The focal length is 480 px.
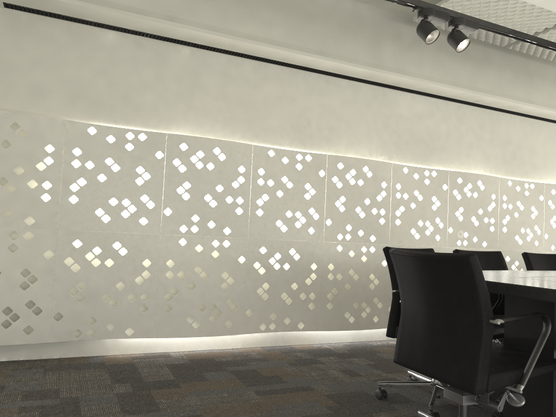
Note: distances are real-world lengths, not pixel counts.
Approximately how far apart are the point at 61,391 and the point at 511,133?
13.8 ft

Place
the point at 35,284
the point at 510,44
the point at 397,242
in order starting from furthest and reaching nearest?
the point at 510,44 → the point at 397,242 → the point at 35,284

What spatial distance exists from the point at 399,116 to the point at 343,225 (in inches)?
42.0

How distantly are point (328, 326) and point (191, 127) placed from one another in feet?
5.66

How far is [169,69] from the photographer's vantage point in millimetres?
3179

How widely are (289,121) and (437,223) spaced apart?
1536mm

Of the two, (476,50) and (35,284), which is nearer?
(35,284)

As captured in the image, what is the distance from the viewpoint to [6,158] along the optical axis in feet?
8.90

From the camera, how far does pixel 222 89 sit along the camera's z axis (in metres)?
3.33

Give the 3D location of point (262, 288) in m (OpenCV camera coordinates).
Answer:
(-0.11, 0.55, 3.34)

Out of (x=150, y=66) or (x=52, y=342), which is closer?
(x=52, y=342)

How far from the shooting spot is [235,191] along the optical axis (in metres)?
3.28

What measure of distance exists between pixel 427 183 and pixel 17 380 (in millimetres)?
3224

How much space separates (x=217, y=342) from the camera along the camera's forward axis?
10.7ft

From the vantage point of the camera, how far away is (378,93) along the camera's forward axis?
3.88 m

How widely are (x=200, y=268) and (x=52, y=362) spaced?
102 centimetres

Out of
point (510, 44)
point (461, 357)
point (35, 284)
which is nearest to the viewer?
point (461, 357)

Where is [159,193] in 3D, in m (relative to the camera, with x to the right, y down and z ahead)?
(-0.75, -0.10, 3.06)

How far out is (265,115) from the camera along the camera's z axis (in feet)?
11.3

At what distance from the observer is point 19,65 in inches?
111

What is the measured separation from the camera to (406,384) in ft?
7.83

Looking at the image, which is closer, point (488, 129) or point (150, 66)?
point (150, 66)

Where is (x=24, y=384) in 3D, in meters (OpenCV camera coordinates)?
(-1.24, 0.86, 2.35)
